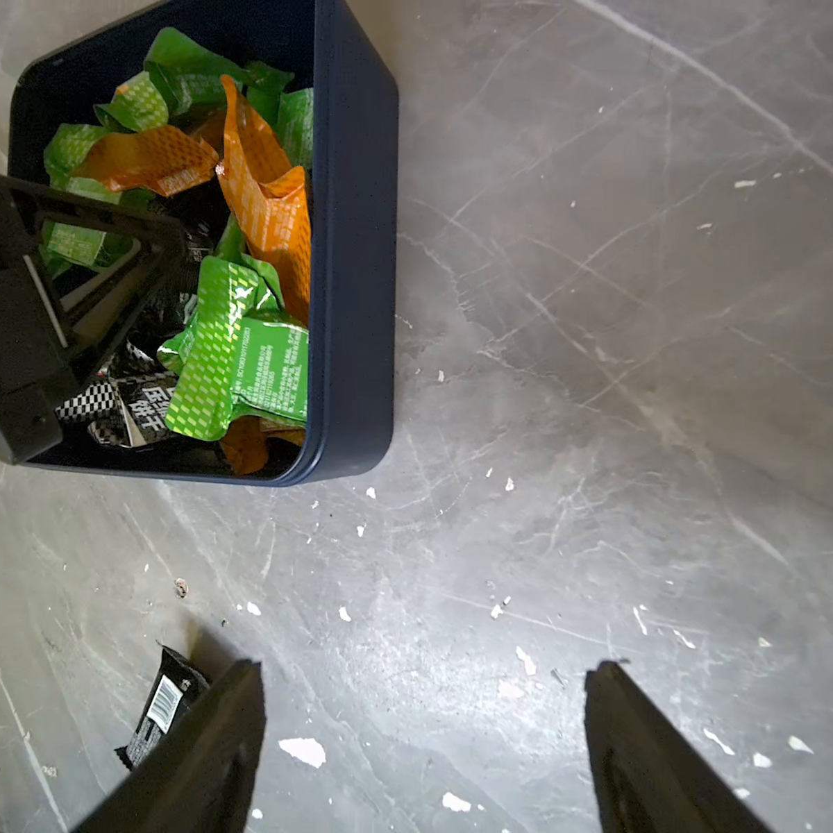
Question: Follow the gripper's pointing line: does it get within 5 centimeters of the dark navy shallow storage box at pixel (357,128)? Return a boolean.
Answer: false

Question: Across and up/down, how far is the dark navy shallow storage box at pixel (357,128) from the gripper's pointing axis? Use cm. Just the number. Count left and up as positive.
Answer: 2.3, 10.1

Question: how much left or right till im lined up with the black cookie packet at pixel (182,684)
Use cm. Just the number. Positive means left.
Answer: 11.7

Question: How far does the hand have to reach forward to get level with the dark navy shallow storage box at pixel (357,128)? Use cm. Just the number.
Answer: 14.7

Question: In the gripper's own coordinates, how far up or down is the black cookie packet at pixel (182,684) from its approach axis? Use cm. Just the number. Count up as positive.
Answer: -12.8

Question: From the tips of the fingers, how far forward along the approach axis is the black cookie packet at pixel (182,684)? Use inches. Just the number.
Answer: 3.6

